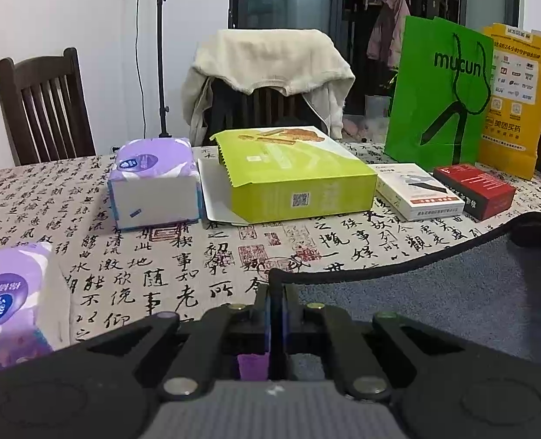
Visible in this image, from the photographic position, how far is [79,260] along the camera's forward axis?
11.24 inches

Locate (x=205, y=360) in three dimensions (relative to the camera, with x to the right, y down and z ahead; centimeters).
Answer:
(-1.5, 3.2, 6.8)

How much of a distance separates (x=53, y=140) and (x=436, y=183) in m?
0.904

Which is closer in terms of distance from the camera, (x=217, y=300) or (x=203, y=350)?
(x=203, y=350)

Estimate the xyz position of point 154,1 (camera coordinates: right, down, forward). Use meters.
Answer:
(-0.565, -1.052, 1.233)

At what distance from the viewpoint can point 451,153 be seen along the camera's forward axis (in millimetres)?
515

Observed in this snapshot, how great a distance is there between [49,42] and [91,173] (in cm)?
58.9

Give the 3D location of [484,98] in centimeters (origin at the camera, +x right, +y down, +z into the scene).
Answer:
(39.1, -22.0, 46.8)

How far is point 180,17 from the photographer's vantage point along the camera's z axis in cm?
136.0

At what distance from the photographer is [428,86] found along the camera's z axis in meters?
0.444

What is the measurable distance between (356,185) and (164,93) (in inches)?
55.91

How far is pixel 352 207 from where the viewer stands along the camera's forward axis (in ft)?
1.237

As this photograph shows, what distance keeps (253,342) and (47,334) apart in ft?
0.493

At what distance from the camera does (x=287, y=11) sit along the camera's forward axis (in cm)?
167.3

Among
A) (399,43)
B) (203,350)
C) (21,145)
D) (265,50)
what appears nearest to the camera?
(203,350)

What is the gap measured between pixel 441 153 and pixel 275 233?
1.190ft

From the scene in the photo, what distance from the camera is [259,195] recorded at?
1.109 ft

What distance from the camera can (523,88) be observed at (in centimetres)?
45.2

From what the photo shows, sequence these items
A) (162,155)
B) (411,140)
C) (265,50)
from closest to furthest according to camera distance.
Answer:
(162,155) → (411,140) → (265,50)

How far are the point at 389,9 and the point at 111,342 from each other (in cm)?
302.3

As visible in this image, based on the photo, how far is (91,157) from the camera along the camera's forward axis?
53.5cm

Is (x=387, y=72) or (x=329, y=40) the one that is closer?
(x=329, y=40)

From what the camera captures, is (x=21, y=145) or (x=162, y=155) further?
(x=21, y=145)
